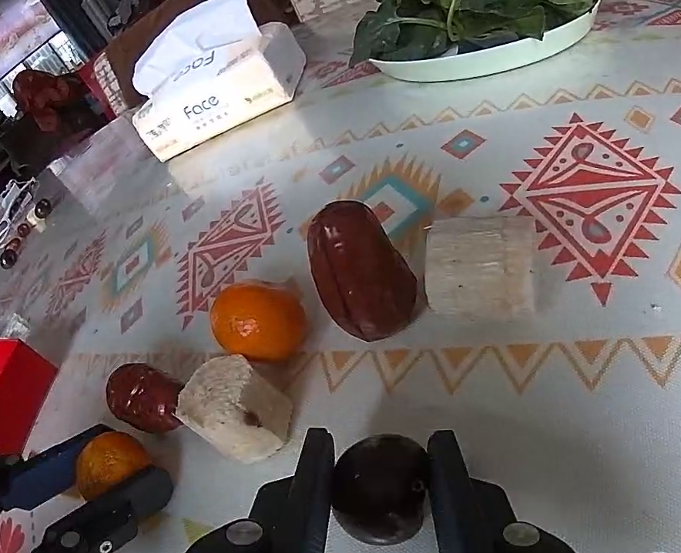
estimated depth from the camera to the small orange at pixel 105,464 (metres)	0.148
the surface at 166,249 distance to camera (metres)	0.292
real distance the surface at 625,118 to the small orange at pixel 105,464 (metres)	0.261
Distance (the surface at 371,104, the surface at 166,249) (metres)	0.161
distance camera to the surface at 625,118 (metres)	0.182
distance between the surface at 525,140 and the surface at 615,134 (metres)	0.043
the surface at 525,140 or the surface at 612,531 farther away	surface at 525,140
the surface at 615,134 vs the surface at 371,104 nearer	surface at 615,134
